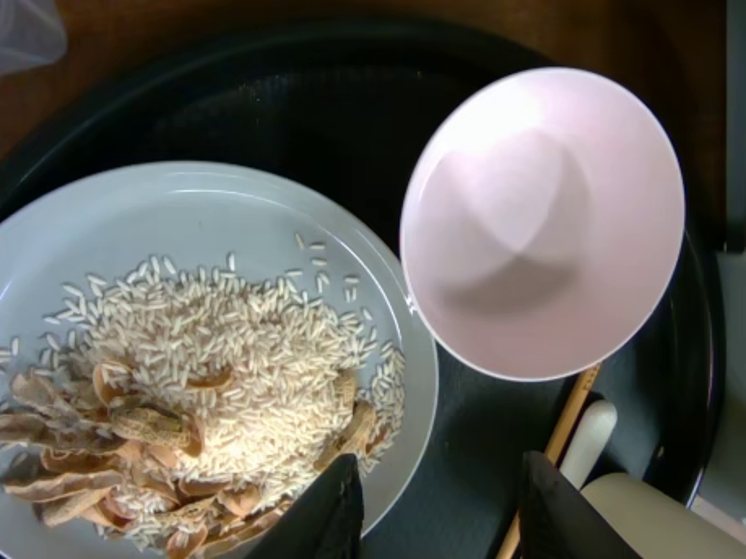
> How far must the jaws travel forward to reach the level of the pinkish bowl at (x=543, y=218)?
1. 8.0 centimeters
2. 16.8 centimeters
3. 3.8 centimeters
2
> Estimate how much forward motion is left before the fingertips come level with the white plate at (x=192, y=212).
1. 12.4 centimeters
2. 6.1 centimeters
1
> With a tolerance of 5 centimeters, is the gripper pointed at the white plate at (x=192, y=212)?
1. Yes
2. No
2
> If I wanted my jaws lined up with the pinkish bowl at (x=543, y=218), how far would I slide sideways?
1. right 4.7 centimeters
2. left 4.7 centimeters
1
